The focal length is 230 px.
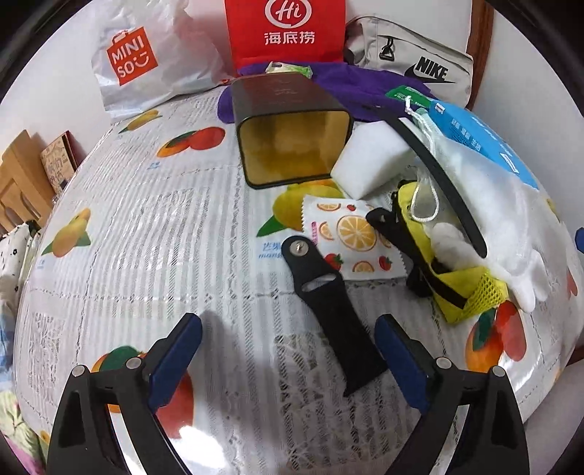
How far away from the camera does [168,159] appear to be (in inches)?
7.82

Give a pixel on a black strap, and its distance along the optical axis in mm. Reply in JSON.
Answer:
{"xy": [328, 306], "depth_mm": 118}

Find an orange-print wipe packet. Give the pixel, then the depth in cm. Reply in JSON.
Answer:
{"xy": [347, 237], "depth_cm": 13.8}

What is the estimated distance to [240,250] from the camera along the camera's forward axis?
13.8cm

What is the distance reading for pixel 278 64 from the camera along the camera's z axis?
0.937 feet

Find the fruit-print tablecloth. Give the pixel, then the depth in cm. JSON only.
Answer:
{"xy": [145, 227], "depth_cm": 15.2}

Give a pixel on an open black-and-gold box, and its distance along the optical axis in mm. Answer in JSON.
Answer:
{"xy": [292, 128], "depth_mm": 130}

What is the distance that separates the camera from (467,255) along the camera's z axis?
4.01 inches

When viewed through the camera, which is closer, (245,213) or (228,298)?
(228,298)

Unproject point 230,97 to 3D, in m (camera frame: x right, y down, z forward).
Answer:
(-0.068, -0.184, 0.210)

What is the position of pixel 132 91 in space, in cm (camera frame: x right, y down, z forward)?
(-27.7, -28.9, 24.4)

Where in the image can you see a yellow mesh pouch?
(471, 296)

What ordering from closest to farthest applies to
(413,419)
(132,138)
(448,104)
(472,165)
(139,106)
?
(413,419) → (472,165) → (448,104) → (132,138) → (139,106)

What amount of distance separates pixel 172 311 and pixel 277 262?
7.0 cm

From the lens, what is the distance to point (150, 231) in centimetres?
14.9

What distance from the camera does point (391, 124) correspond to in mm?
127

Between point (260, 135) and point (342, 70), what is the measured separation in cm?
34.1

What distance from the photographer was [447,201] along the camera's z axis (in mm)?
122

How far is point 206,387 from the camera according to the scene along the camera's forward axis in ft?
0.316

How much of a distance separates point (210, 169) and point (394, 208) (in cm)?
15.6

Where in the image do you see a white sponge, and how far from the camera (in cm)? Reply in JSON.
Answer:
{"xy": [372, 160], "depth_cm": 12.8}

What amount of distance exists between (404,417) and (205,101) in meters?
0.437

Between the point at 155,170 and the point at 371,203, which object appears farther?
the point at 155,170
